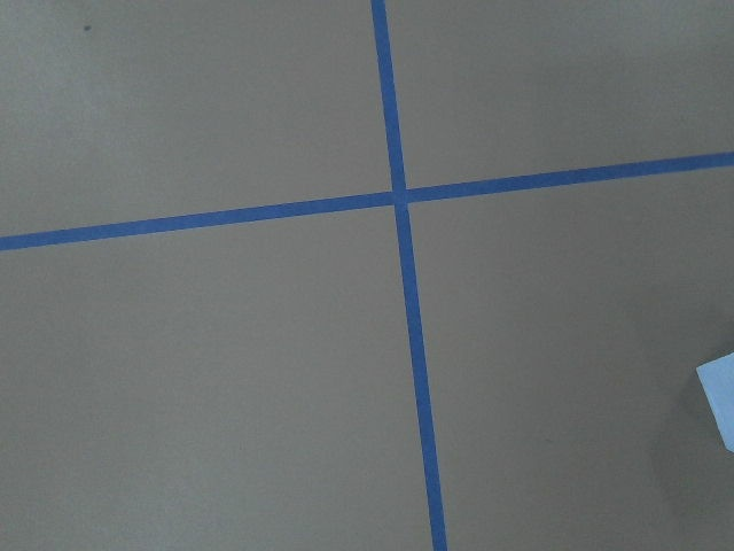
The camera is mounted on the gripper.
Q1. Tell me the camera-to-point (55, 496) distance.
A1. roughly 38.7 centimetres

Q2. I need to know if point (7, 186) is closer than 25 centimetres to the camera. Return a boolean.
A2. false

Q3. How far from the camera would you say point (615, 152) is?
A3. roughly 38.0 centimetres

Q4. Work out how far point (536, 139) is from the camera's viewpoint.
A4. roughly 38.2 centimetres

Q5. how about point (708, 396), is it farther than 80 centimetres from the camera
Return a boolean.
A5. false

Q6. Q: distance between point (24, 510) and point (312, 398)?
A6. roughly 22.7 centimetres

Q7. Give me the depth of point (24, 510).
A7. roughly 38.7 centimetres

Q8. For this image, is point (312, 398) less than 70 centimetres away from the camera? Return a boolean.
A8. true

